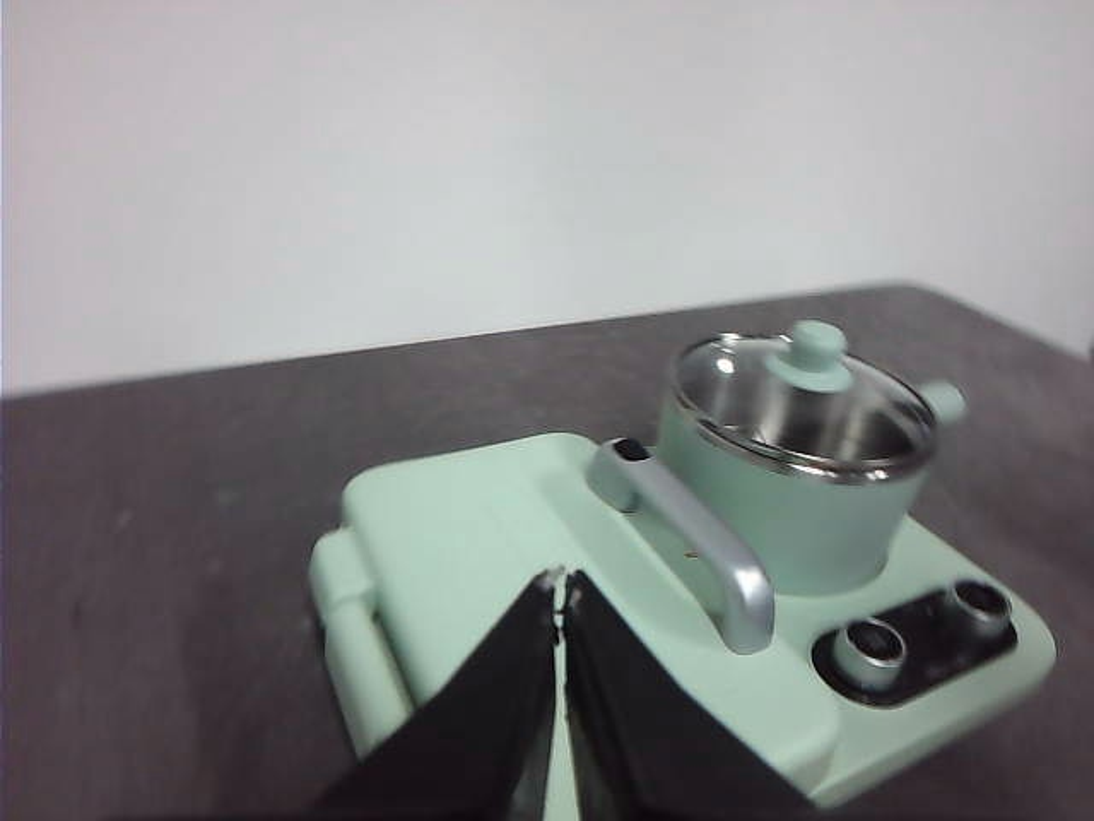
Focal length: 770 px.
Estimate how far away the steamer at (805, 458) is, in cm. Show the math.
Physical size: about 14.9 cm
Edge pixels: (668, 388), (907, 511)
Size in pixels = sqrt((907 - 668)^2 + (511 - 388)^2) = 269 px
Distance = focal length * physical size / size in pixels = 770 * 14.9 / 269 = 42.7 cm
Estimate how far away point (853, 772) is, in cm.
35.0
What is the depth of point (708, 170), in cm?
87.9
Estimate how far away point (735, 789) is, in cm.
6.8
